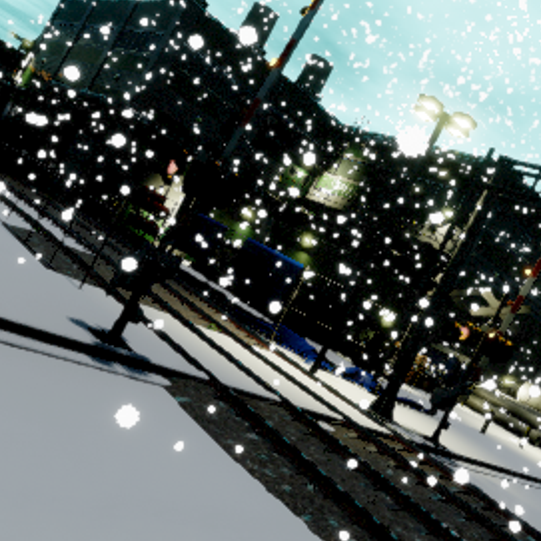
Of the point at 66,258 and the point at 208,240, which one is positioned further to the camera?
the point at 208,240

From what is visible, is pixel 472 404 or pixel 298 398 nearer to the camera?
pixel 298 398

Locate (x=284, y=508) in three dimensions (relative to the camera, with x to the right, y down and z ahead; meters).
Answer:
(0.25, 3.28, 9.03)

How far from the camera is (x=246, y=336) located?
22.3 metres

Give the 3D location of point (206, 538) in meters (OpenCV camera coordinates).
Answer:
(-0.63, 2.87, 7.12)

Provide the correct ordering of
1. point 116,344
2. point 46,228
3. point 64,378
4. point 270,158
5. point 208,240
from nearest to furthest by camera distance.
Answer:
point 64,378 < point 116,344 < point 46,228 < point 208,240 < point 270,158

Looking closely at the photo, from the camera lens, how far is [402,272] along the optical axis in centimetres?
4181

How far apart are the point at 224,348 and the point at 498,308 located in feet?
27.7

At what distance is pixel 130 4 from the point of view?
4754 cm

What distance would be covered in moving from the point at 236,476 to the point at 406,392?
24246 millimetres

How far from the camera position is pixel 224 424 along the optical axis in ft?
36.9

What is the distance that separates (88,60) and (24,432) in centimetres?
4694

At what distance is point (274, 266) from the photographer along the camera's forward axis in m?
25.5

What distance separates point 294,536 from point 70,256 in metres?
13.3

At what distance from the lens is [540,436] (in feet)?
129

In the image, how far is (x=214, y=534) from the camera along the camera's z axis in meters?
7.29

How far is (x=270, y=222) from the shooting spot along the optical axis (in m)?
40.1

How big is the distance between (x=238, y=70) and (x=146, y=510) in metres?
40.8

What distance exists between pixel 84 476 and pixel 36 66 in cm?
5738

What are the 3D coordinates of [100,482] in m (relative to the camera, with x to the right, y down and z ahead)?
(-1.76, 2.26, 7.24)

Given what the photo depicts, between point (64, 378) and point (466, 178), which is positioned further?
point (466, 178)

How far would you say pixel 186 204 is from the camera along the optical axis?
12.1m

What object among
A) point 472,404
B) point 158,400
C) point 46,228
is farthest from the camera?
point 472,404
